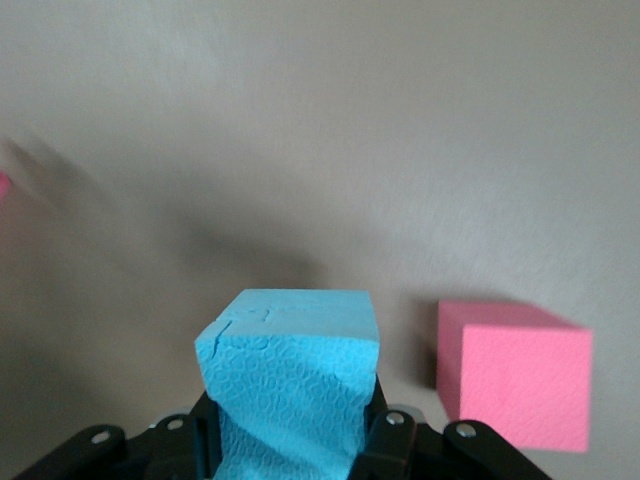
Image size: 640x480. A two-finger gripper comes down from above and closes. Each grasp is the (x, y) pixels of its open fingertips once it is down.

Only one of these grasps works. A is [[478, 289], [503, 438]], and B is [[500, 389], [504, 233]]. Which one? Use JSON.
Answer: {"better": "A", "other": "finger_hits_object"}

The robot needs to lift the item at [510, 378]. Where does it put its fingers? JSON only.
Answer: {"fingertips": [[489, 433], [511, 292]]}

